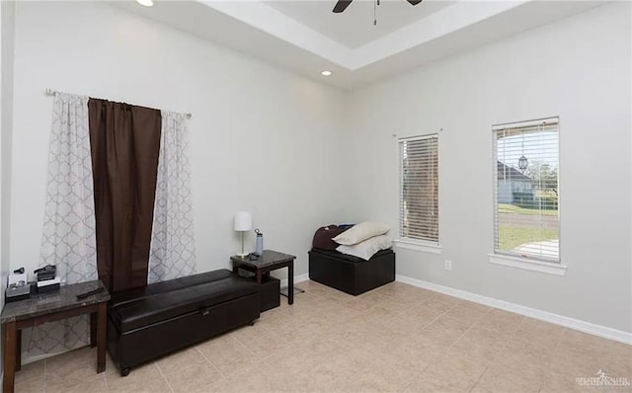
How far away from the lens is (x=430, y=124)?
3.97m

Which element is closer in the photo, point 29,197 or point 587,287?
point 29,197

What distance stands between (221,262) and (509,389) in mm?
2893

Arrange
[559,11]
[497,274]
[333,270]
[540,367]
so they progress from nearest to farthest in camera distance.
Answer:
[540,367] → [559,11] → [497,274] → [333,270]

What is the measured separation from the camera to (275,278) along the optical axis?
11.3 feet

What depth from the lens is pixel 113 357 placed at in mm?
2301

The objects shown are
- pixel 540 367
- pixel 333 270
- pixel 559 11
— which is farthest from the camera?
pixel 333 270

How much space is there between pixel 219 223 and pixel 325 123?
231 centimetres

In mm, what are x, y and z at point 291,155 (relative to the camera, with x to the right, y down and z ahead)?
(-345, -584, 4266)

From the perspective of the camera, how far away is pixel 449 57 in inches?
148

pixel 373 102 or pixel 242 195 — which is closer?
pixel 242 195

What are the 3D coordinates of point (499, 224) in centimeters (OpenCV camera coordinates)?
(210, 32, 344)

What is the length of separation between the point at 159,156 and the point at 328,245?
7.90 ft

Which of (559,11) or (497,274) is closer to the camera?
(559,11)

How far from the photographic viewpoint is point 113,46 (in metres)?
2.74

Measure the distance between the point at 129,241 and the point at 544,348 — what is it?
3775 mm

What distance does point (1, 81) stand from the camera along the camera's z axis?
6.03ft

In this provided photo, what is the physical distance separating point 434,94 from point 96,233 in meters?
4.06

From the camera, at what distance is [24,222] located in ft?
7.63

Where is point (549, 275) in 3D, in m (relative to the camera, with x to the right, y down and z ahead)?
(2.37, 0.81, 3.04)

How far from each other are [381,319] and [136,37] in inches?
146

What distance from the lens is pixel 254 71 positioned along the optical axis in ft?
12.5

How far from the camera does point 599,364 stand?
2293mm
